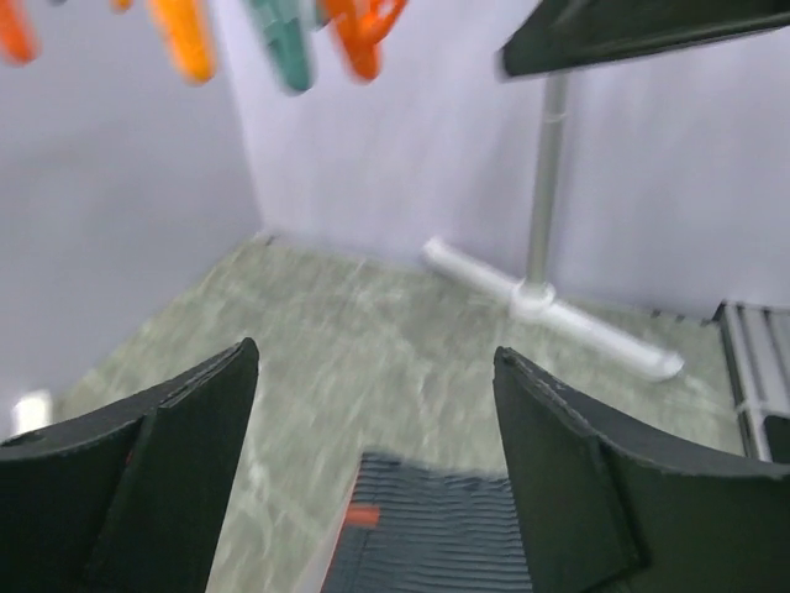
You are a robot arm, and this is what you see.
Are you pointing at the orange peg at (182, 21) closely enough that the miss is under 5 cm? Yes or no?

no

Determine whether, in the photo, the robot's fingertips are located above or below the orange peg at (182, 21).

below

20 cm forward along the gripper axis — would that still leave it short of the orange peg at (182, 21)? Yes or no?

no

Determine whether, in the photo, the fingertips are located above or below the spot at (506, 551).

above

